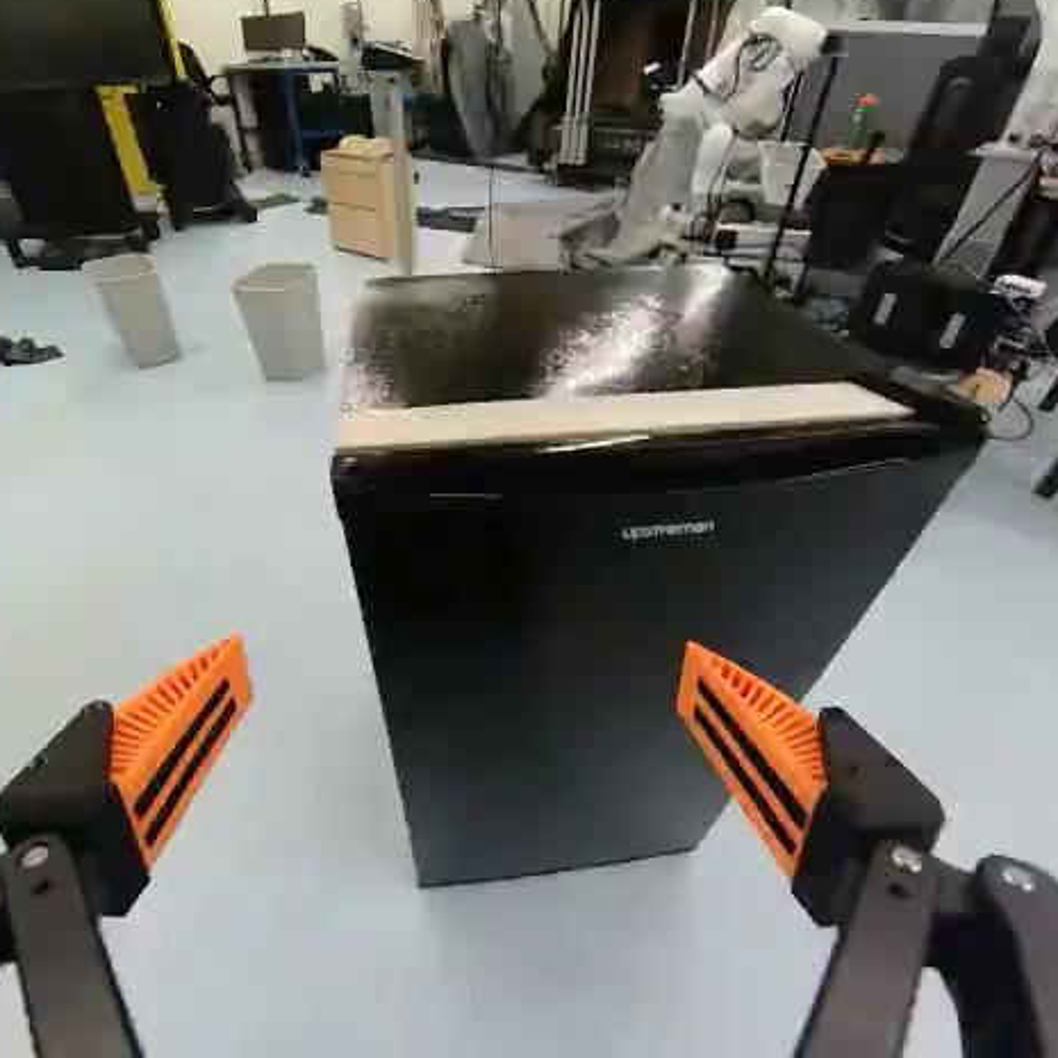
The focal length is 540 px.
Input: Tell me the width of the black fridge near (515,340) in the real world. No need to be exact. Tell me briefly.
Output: Roughly 469 mm.
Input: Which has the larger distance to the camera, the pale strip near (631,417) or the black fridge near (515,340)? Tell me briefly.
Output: The farther one is the black fridge.
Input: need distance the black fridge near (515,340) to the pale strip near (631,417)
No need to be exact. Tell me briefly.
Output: Roughly 170 mm in a straight line.
